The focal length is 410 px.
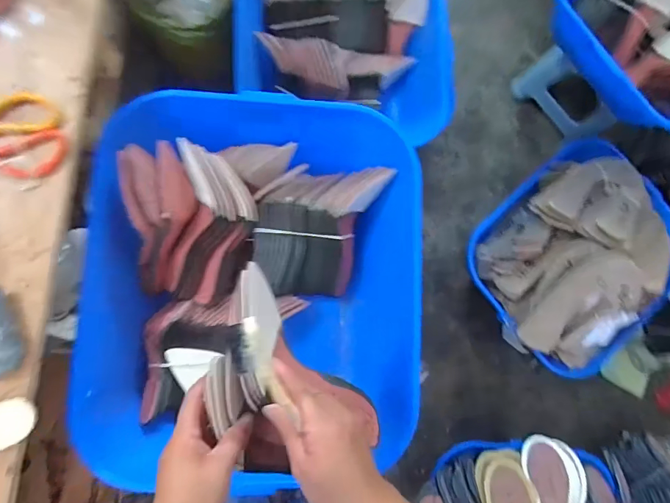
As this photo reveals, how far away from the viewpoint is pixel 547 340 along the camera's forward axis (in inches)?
44.49

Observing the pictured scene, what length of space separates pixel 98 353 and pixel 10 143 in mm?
316

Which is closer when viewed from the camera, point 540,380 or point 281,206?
point 281,206

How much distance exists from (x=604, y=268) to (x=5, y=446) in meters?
1.220

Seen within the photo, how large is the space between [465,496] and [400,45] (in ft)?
3.906

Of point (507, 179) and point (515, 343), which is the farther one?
point (507, 179)

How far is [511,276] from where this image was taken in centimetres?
113.4

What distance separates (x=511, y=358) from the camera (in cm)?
130.1

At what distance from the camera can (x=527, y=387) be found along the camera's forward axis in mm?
1301

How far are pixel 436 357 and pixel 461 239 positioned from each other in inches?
15.04

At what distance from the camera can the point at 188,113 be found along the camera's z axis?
709mm

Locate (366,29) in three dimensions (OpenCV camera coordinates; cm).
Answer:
(8.6, -61.4, 113.8)

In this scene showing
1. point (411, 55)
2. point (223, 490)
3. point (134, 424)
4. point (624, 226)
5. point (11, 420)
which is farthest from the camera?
point (411, 55)

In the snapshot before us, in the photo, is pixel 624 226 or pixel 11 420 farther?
pixel 624 226

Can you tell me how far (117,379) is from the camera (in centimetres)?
65.7

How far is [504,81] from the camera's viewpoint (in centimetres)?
141.2

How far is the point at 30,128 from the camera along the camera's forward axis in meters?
0.530

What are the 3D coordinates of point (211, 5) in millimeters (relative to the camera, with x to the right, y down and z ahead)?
(-329, -652, 1094)

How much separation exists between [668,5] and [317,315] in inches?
44.18

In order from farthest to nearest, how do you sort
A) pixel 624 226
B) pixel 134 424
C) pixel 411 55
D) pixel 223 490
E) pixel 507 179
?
pixel 507 179, pixel 411 55, pixel 624 226, pixel 134 424, pixel 223 490

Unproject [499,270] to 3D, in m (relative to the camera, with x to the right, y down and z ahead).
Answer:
(0.464, 0.053, 1.158)

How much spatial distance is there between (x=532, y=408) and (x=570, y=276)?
484 millimetres

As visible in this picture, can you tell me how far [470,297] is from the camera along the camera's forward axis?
4.253 feet
